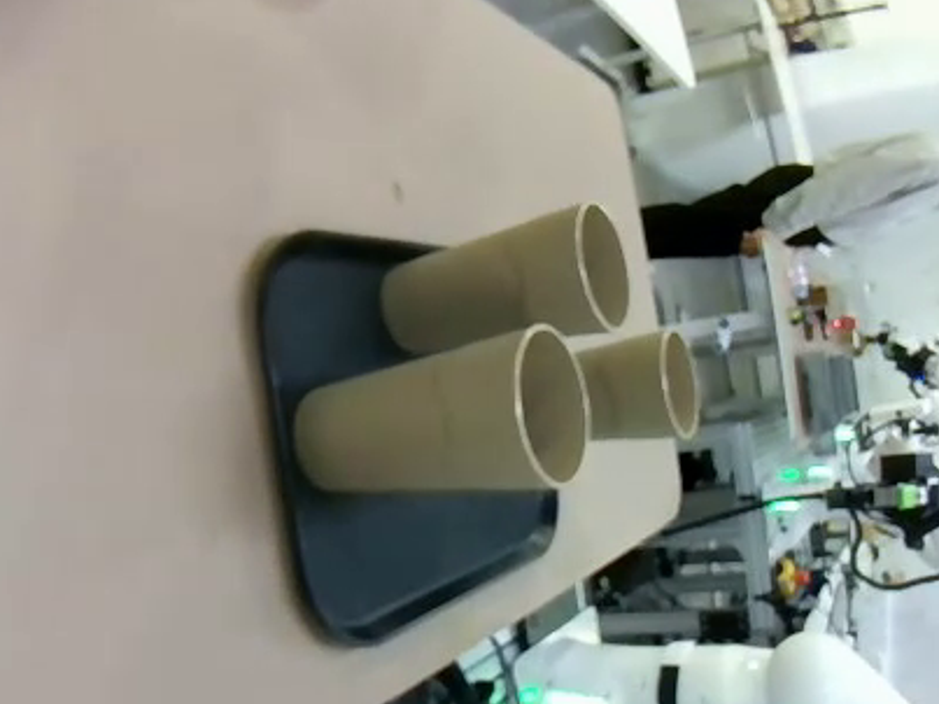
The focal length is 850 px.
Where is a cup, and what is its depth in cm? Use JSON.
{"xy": [553, 269], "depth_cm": 50.5}
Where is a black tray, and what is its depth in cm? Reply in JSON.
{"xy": [380, 560], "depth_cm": 56.0}
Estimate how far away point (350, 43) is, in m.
0.585
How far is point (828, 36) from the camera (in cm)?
393.8
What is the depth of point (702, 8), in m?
3.732
